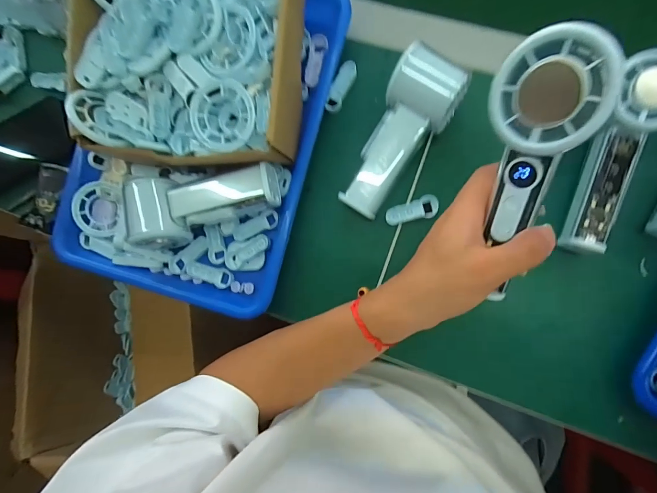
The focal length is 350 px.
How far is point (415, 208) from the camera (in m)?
0.338
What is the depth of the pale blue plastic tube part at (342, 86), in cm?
35.5
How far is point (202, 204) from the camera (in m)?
0.318
